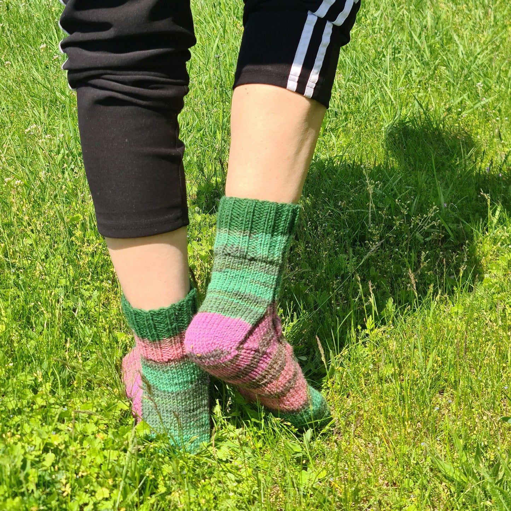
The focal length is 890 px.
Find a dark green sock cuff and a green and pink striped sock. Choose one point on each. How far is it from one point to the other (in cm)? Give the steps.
Dark green sock cuff: at (257, 216), depth ~ 105.7 cm
Green and pink striped sock: at (252, 313), depth ~ 108.2 cm
Gap in the image plane ~ 11.7 cm
Depth gap = 108.2 - 105.7 = 2.5 cm
Total distance = sqrt(gap in the image plane**2 + depth gap**2) = sqrt(11.7**2 + 2.5**2) = 12.0 cm
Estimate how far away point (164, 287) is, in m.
1.072
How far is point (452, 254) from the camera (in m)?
1.596
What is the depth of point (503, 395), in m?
1.235
